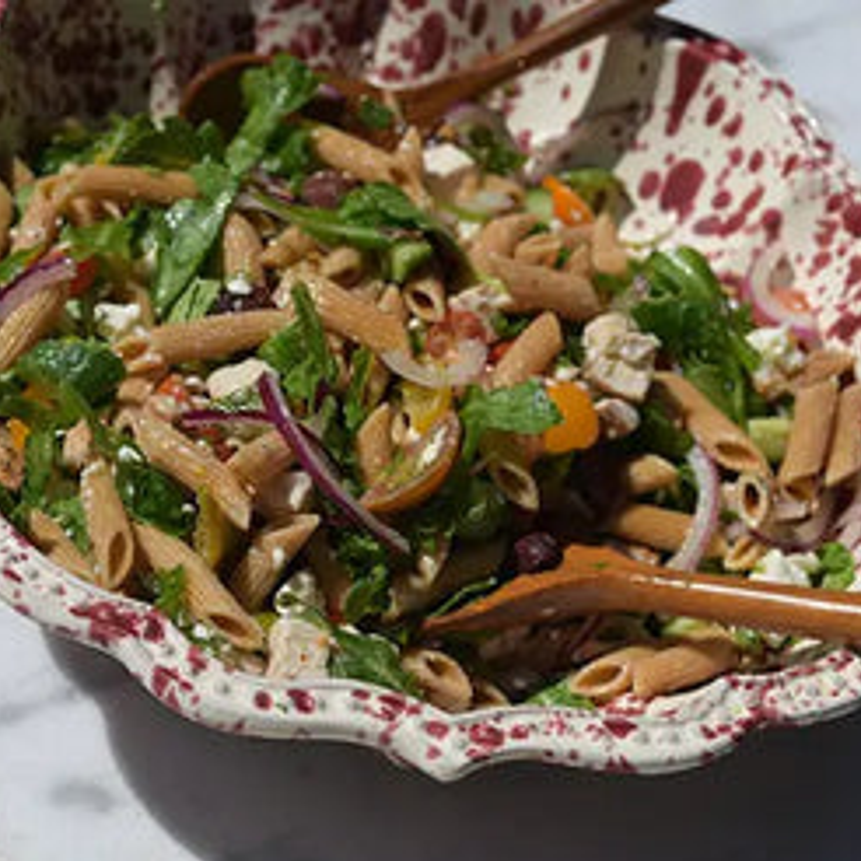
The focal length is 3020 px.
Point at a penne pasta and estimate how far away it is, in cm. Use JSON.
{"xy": [201, 337], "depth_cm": 78.9}
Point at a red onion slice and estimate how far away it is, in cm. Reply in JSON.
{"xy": [323, 467], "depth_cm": 76.2}
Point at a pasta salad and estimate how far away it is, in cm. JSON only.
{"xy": [386, 393], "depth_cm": 79.3}
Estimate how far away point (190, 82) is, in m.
0.876
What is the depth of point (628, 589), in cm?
74.9
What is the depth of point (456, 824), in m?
0.801
